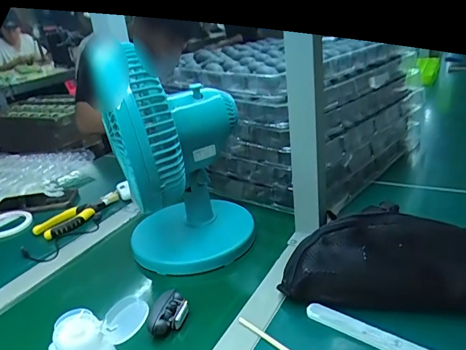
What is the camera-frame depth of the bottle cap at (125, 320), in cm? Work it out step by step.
Opposite edges: (143, 300), (106, 338)
Real size parallel to the image plane ~ 4.9 cm
Size in the image = sqrt((143 - 106)**2 + (338 - 300)**2) = 53 px
Focal length ~ 410 px
Depth = focal length * real size / size in the image = 410 * 4.9 / 53 = 37.9 cm
